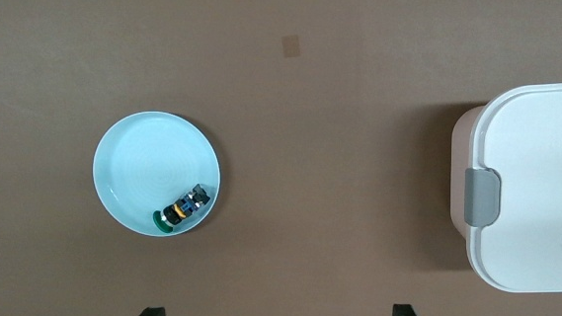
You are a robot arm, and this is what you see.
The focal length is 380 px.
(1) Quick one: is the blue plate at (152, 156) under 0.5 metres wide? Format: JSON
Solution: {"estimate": true}
